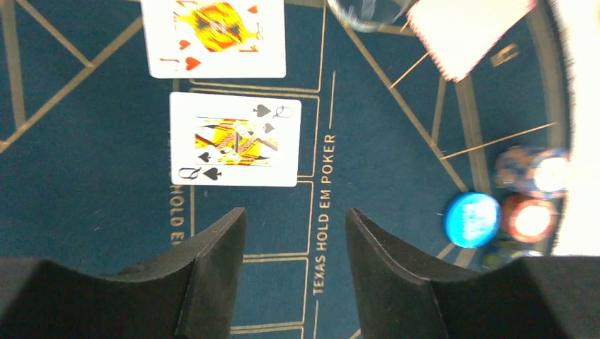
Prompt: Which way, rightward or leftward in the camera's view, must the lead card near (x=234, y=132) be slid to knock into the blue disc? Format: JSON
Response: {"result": "rightward"}

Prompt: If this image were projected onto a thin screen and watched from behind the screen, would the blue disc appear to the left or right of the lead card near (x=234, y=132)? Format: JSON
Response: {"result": "left"}

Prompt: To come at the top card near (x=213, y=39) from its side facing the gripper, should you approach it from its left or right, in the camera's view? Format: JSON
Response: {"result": "right"}

